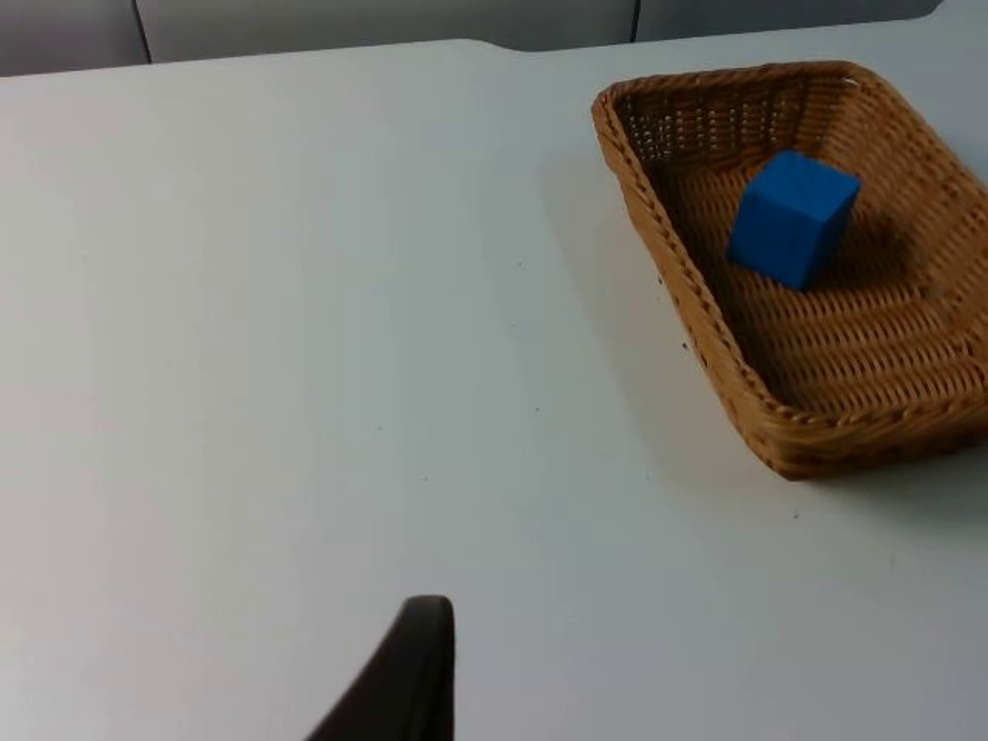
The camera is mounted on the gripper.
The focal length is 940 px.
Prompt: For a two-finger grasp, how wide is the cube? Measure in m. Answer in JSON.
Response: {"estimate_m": 0.065}

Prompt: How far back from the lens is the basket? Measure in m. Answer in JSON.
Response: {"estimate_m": 0.490}

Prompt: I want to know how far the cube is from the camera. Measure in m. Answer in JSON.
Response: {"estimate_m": 0.536}

